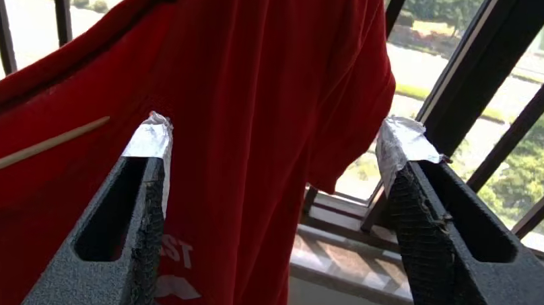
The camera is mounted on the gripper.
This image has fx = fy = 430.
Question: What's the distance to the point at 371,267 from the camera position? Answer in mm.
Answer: around 735 millimetres

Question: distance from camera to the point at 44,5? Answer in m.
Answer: around 0.639 metres

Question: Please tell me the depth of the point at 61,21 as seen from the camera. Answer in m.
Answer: around 0.632 metres

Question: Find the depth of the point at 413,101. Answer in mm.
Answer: around 623 millimetres

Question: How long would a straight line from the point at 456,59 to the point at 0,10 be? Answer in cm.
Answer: around 65.2 centimetres

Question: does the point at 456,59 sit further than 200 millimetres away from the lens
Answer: yes

